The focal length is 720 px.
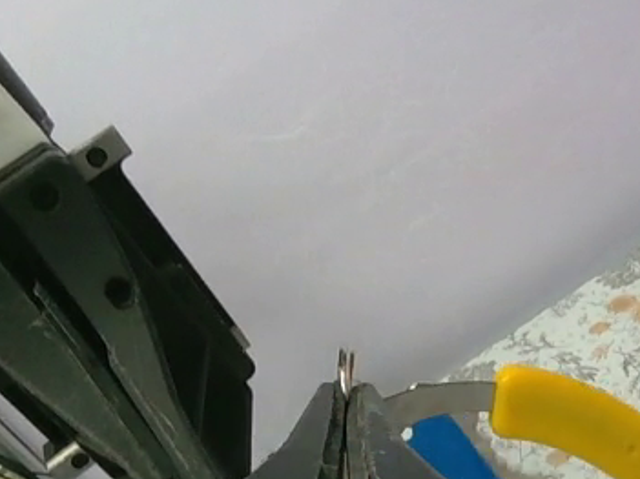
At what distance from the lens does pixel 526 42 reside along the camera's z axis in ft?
2.585

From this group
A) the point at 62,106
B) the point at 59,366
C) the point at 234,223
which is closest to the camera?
the point at 59,366

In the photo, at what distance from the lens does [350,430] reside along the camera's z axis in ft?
0.369

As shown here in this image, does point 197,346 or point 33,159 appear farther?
point 197,346

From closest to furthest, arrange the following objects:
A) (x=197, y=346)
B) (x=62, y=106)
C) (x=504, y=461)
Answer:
(x=197, y=346)
(x=504, y=461)
(x=62, y=106)

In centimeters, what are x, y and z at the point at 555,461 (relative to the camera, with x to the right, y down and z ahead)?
(20.2, 19.1, 58.8)

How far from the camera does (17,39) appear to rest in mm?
711

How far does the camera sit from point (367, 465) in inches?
3.77

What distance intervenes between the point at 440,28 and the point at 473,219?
0.214m

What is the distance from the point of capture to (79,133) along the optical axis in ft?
2.430

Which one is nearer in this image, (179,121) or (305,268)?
(179,121)

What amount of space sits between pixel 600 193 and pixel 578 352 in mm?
239

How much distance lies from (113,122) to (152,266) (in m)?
0.560

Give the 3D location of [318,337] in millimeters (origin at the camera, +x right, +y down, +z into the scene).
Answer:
(-2, 117, 836)

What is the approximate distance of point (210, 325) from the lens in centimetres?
23.9

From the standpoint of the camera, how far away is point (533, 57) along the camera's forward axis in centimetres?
79.3

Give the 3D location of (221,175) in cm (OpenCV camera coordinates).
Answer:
(-10.3, -6.6, 77.3)

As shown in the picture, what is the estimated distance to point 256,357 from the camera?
0.832 meters

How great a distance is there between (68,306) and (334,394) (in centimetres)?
9.7

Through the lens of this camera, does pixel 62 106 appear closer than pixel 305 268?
Yes

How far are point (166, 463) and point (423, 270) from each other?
674 millimetres

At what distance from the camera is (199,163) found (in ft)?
2.513

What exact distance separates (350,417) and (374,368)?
75.2 centimetres
